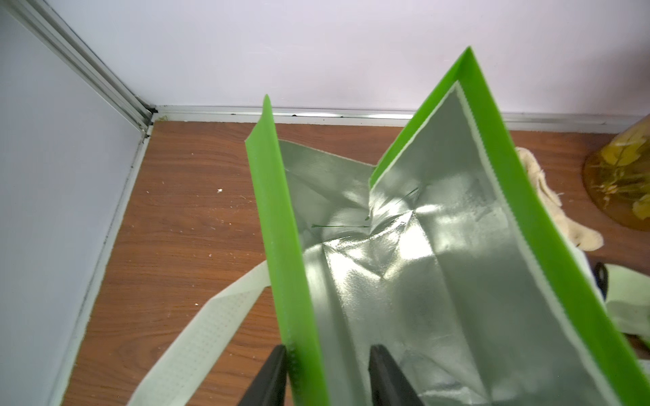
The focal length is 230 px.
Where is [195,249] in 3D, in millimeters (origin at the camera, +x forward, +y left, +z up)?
(365, 207, -47)

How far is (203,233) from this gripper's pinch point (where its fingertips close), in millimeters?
343

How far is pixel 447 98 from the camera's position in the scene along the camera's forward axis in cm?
15.5

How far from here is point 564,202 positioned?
36.2 cm

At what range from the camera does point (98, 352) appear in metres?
0.322

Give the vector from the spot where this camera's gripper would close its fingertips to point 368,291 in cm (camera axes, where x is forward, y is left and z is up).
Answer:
(20.5, -5.7, -3.9)

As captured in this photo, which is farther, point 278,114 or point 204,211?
point 278,114

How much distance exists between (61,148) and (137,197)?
114 millimetres

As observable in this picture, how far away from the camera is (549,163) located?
385mm

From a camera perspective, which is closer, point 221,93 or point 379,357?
point 379,357

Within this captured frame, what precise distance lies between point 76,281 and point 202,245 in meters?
0.221

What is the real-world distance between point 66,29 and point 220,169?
27.8cm

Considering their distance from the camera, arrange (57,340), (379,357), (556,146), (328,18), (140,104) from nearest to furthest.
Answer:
1. (379,357)
2. (328,18)
3. (57,340)
4. (556,146)
5. (140,104)

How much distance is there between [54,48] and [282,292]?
20.26 inches

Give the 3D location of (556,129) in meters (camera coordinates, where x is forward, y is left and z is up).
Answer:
(0.409, -0.415, 0.151)

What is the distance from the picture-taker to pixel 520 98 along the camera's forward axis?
1.285 feet

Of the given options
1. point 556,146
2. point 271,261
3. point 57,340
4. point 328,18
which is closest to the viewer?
point 271,261

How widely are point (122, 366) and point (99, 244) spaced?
211mm

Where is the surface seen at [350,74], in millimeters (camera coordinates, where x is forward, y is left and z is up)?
(382, -43, 227)

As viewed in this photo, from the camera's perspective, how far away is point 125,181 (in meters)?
0.445

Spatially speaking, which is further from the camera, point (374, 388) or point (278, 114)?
point (278, 114)

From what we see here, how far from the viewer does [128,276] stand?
0.356 meters

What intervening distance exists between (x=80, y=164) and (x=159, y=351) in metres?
0.315

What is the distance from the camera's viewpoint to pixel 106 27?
348 millimetres

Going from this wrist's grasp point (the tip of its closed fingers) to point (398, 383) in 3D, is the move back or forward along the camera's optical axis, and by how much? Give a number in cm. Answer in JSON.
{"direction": "back", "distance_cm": 2.5}

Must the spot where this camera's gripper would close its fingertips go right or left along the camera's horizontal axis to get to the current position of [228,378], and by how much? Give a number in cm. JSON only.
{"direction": "left", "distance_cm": 13.1}

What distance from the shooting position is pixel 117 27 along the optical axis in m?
0.347
